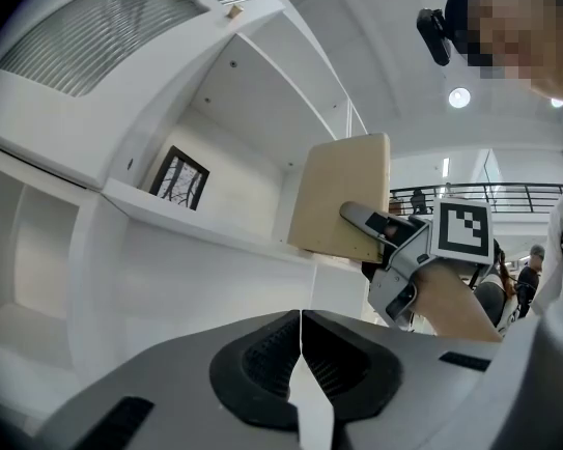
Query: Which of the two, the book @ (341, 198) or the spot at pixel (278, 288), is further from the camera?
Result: the spot at pixel (278, 288)
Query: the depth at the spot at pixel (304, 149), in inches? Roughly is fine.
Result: About 18 in from the camera.
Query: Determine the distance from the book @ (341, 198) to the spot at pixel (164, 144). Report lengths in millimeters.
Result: roughly 412 mm
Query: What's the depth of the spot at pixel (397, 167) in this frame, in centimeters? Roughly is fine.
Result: Its depth is about 378 cm.
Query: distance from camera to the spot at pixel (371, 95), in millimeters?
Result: About 2838 mm.
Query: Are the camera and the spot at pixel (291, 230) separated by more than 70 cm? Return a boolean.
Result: False
